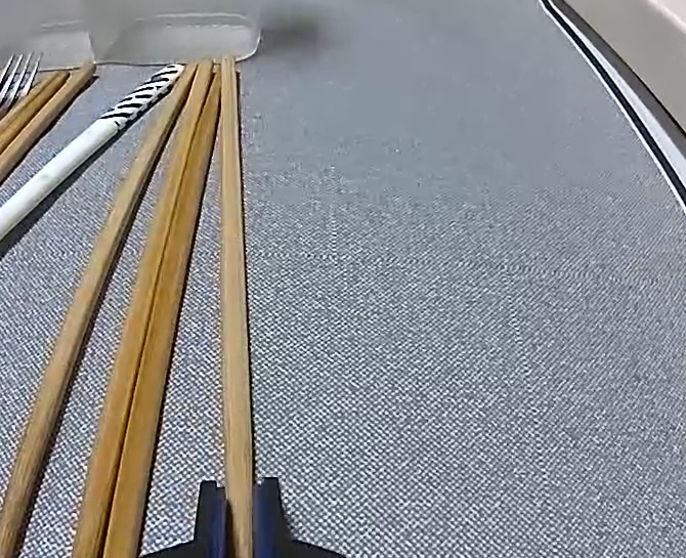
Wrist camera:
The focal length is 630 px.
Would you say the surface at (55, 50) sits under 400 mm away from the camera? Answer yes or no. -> Yes
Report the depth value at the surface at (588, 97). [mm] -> 269
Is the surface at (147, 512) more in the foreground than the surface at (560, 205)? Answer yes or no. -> Yes
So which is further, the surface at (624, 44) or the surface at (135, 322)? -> surface at (624, 44)
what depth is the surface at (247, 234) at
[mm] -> 186
